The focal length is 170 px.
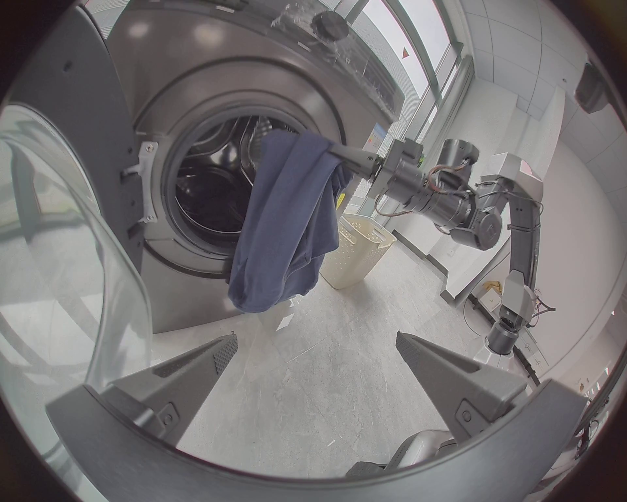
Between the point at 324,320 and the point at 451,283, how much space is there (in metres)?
1.594

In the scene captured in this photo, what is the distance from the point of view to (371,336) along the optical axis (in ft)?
2.437

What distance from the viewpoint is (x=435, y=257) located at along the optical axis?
2.207 metres

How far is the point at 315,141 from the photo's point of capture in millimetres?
211

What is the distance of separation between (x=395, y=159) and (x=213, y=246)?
36.3cm

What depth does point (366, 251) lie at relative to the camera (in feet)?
2.502

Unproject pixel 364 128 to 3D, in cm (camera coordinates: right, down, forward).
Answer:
(11.8, -28.0, 33.0)

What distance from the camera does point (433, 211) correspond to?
0.659 ft

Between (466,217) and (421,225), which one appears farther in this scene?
(421,225)

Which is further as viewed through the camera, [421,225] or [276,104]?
[421,225]

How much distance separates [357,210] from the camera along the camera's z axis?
2.161 metres

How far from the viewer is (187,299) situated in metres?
0.361

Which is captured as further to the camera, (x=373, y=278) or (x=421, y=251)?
(x=421, y=251)

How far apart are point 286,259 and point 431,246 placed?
247.2 cm

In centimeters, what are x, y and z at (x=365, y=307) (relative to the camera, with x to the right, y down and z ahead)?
(29.1, 31.8, 90.1)

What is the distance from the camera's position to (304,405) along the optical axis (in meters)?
0.407

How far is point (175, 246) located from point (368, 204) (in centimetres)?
211.8

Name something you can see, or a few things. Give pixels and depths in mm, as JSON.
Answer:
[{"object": "blue garment", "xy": [285, 222], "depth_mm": 231}, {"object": "basket", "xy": [356, 247], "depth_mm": 769}]
